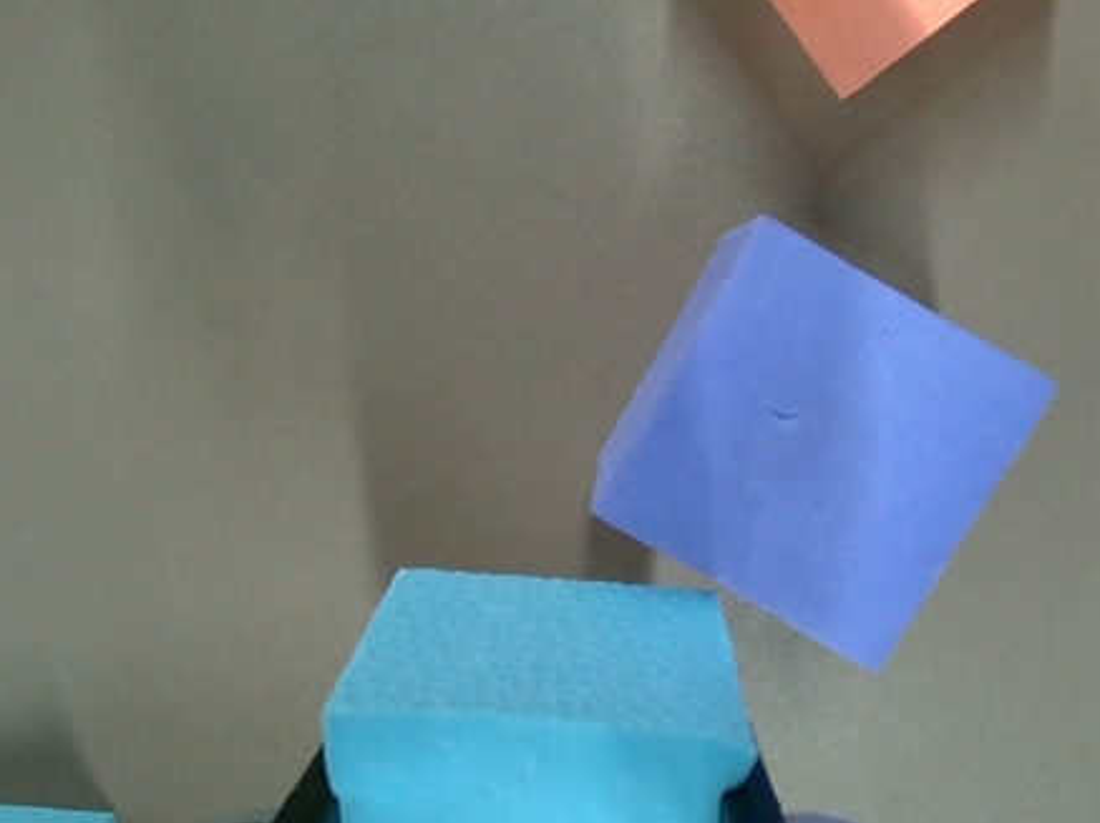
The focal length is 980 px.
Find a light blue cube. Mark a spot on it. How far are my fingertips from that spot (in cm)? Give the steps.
Where the fingertips would meet: pixel (543, 799), depth ≈ 16.4 cm
Light blue cube: pixel (534, 799), depth ≈ 13.1 cm
Ahead = object depth − fingertip depth = 13.1 − 16.4 = -3.3 cm
Right of the fingertips ≈ 0.1 cm
Down from the fingertips ≈ -1.3 cm
Straight-line distance = √(ahead² + right² + down²) = √((-3.3)² + 0.1² + (-1.3)²) = 3.5 cm
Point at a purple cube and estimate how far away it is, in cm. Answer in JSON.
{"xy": [824, 444], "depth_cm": 17.0}
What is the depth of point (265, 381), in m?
0.230
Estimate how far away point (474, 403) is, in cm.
23.0
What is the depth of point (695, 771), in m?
0.131
